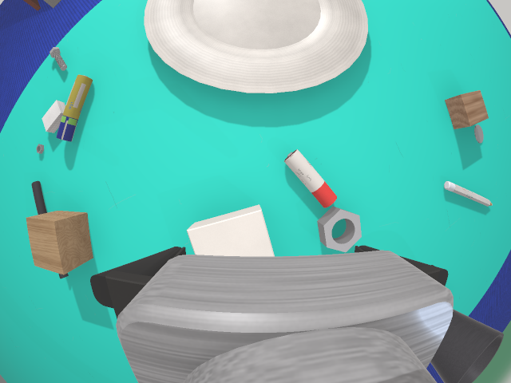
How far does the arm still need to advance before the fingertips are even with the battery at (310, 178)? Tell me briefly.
5.1 centimetres more.
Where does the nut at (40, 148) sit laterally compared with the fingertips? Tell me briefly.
Roughly 24.5 centimetres left.
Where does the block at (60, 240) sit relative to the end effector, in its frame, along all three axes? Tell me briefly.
Approximately 17.1 centimetres left, 0.8 centimetres down and 1.3 centimetres forward.
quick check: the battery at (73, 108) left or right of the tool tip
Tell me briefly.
Left for the battery at (73, 108).
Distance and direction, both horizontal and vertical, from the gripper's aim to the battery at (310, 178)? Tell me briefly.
About 3.3 centimetres right and 3.9 centimetres up.
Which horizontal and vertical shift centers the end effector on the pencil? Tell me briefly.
Adjust 24.1 centimetres right and 2.6 centimetres up.
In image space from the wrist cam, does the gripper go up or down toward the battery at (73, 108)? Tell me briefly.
Go up to aim at the battery at (73, 108).
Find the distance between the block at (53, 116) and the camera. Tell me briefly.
Roughly 15.7 centimetres from the viewpoint.
